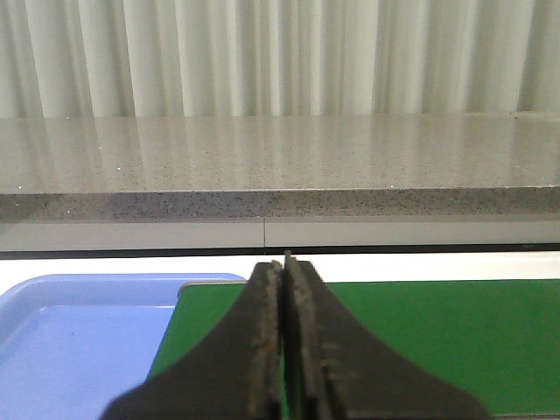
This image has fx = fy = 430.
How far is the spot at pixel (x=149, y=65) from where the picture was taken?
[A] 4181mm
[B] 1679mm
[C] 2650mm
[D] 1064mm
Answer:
D
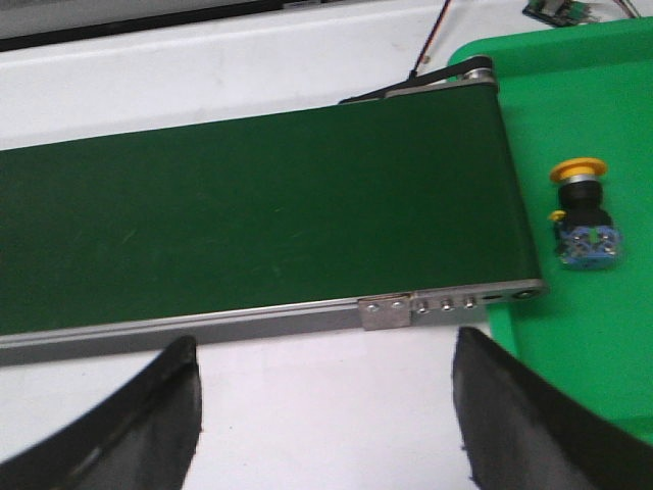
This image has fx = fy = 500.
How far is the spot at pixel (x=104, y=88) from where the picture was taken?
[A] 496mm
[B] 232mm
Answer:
A
